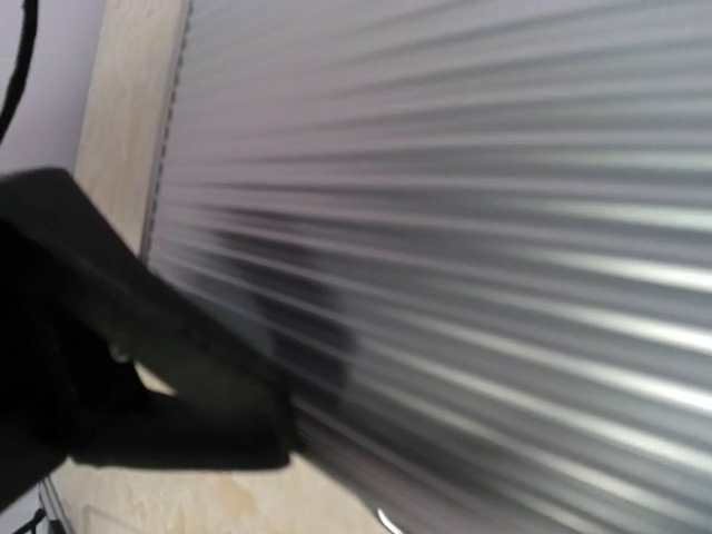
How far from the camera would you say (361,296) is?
76 millimetres

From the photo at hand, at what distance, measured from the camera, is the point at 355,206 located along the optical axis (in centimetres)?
7.9

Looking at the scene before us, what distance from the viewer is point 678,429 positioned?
1.65 inches

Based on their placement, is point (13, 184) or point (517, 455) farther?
point (13, 184)

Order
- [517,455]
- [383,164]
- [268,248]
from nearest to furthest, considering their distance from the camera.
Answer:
[517,455] < [383,164] < [268,248]

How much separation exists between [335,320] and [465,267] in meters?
0.024

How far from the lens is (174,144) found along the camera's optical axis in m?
0.135

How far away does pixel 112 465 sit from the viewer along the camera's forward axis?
0.364ft

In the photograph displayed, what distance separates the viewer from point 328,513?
175 mm

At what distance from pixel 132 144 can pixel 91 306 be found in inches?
13.39

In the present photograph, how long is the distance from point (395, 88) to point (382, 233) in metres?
0.019

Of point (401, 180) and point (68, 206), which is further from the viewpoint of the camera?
point (68, 206)

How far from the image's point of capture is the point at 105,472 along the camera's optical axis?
38.2 centimetres

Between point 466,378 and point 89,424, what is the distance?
88 mm

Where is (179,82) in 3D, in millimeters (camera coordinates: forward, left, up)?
(139, 44, 47)

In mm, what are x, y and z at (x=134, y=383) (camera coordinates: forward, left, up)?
(122, 49, -26)

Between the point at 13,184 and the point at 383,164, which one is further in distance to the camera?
the point at 13,184

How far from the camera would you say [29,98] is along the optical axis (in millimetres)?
549

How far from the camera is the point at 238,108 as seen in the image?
10.9 centimetres

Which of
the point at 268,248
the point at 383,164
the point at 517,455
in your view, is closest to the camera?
the point at 517,455

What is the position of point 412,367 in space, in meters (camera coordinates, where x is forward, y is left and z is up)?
(0.067, -0.007, -0.012)

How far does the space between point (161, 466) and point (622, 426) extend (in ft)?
0.264

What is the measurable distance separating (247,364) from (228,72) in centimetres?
6.8
